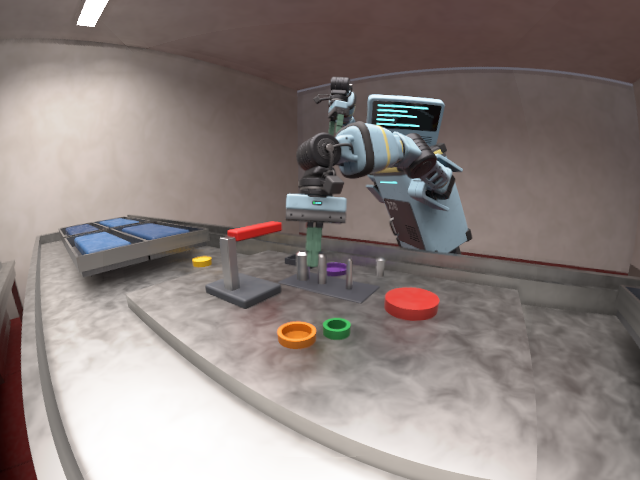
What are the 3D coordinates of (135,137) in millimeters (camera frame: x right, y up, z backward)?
(-2368, 1315, -2840)

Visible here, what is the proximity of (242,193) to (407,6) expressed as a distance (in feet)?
12.276

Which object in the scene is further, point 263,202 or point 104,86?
point 263,202

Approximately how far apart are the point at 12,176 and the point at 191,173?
2.545m

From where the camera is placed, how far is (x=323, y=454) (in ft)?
0.972

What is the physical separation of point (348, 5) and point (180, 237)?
2920mm

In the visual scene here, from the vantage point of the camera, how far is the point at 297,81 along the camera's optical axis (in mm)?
4786

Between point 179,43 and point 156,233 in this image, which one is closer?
point 156,233

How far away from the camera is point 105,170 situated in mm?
2579

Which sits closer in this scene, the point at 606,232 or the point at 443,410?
the point at 443,410

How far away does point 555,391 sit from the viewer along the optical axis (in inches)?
12.73

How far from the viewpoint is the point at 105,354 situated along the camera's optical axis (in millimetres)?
459

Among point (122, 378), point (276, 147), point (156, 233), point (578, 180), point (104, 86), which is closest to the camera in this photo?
point (122, 378)

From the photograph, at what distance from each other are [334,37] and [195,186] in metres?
2.896

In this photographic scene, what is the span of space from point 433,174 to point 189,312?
0.783m

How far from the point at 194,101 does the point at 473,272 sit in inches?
164.44

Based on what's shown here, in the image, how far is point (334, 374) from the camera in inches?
16.26

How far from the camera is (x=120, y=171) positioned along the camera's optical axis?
275.4 cm

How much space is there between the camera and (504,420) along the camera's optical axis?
26.3cm

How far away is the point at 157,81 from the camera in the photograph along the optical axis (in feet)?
9.508

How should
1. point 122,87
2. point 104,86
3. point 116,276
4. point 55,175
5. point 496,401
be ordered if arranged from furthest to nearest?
point 122,87 > point 104,86 > point 55,175 > point 116,276 > point 496,401

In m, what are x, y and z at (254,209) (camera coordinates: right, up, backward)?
(-1.171, 0.545, -4.840)

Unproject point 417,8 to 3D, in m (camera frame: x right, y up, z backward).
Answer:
(1.069, 2.539, -2.156)
